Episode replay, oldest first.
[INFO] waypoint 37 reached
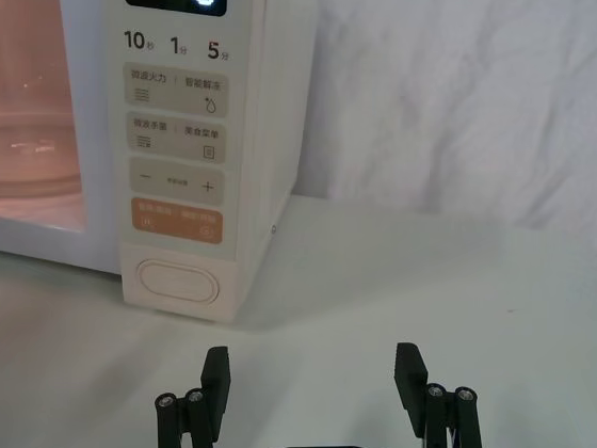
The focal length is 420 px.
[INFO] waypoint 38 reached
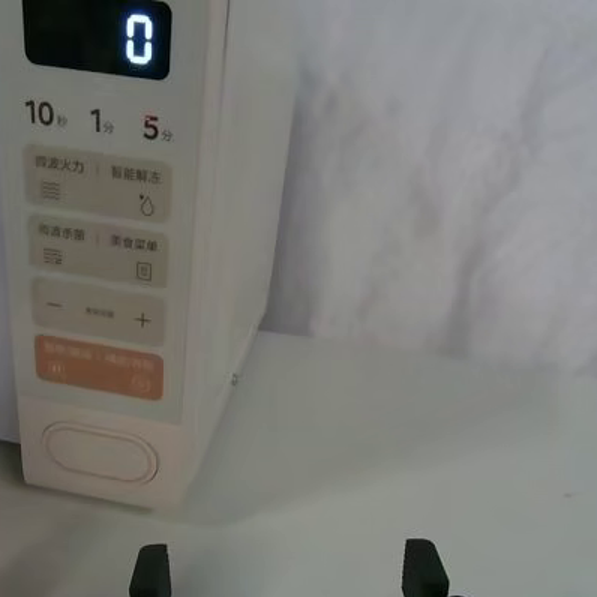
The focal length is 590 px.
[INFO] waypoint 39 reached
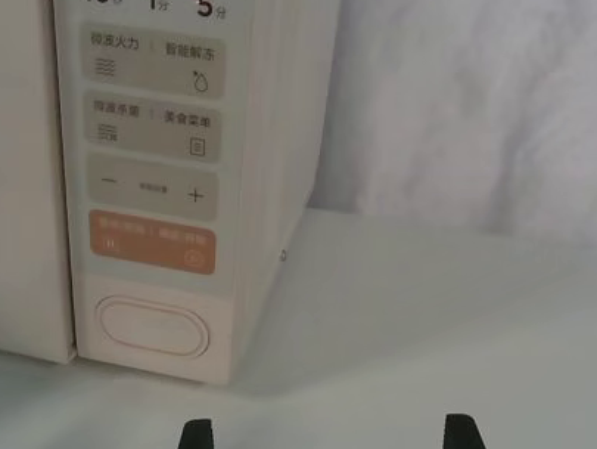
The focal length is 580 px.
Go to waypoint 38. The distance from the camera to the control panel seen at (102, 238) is 232 millimetres.
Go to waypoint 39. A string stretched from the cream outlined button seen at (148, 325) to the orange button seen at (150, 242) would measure 46 millimetres.
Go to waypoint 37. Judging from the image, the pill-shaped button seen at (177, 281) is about 56 millimetres long.
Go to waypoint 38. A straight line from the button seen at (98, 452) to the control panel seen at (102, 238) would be 103 millimetres long.
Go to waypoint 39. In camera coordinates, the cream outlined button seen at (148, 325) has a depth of 279 millimetres.
